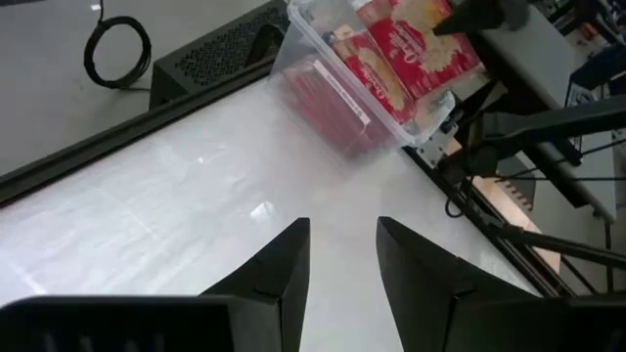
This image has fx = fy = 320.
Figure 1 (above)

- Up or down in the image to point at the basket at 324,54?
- Up.
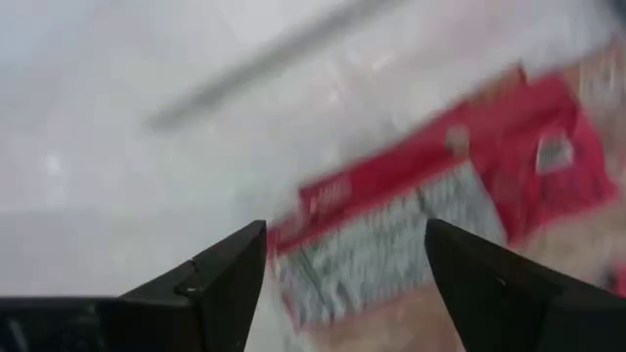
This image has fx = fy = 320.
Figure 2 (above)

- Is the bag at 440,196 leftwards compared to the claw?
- No.
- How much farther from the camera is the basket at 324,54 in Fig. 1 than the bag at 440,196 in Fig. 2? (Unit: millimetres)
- 260mm.
